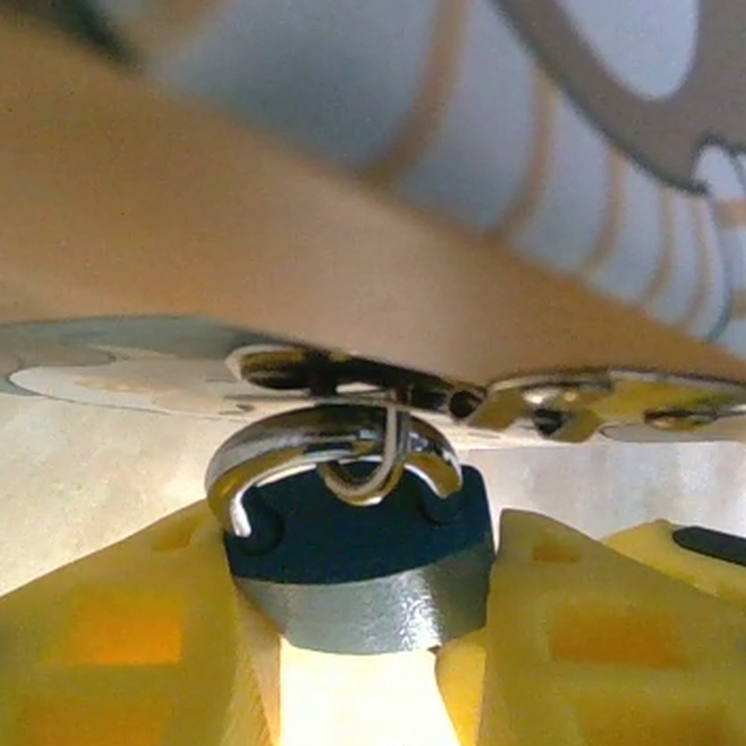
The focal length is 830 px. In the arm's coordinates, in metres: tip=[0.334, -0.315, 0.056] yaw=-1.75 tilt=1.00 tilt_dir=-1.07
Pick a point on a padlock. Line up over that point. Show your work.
Padlock: at (346, 538)
Spot straight below the gripper: (158, 508)
Error right in the picture: about -0.014 m, after correcting for the viewing angle (in raw pixels, the point is right of the landing spot)
Error up in the picture: about 0.006 m, after correcting for the viewing angle (in raw pixels, the point is below the landing spot)
Picture right, in the arm's axes = (cos(yaw), sin(yaw)) = (cos(-1.75), sin(-1.75)) = (-0.178, -0.984)
Picture up, in the arm's axes = (-sin(yaw), cos(yaw)) = (0.984, -0.178)
Move = error right * picture right + error up * picture up = -0.014 * (-0.178, -0.984) + 0.006 * (0.984, -0.178) = (0.008, 0.013) m
Goal = tip + move = (0.334, -0.315) + (0.008, 0.013) = (0.342, -0.302) m
Length of the move = sqrt(0.008^2 + 0.013^2) = 0.015 m
Lined up to begin with (within 0.02 m)? 0.015 < 0.02, so yes
